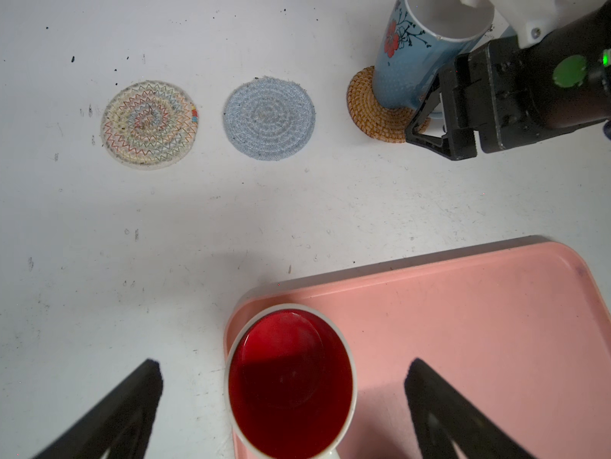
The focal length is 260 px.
right shift needed to reach the light blue cup? -> Yes
Could you tell me how far to the left or right the red-lined mug is from the fingers (mm)? -> 7 millimeters right
How far apart sideways are the gripper tips and the beige woven coaster seen at (380, 121), and in what direction (mm)? -> 121 millimeters right
Along the gripper's pointing direction, would the red-lined mug lie beyond a 40 millimeters advance? -> Yes
Operator check: the pink tray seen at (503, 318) left or right of TCP? -> Right
